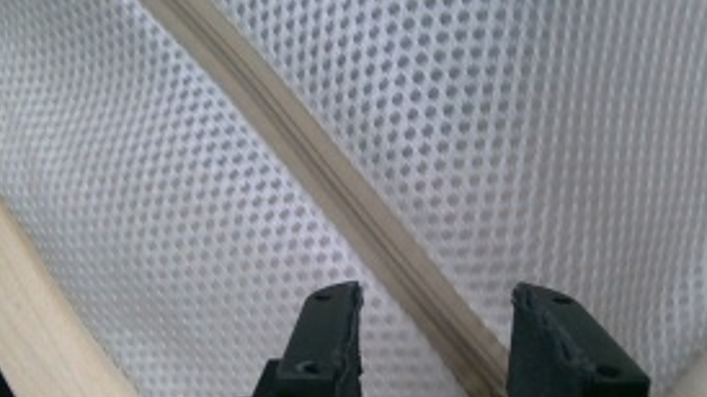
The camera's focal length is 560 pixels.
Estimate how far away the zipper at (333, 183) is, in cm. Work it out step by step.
Physical size ≈ 1.2 cm
Endpoints: (316, 199), (353, 167)
Size in the image = √((353 - 316)² + (199 - 167)²) = 49 px
Depth = focal length × physical size / size in the image = 560 × 1.2 / 49 = 13.7 cm
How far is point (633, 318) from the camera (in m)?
0.14
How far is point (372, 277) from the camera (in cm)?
12.6
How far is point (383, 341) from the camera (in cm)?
12.7
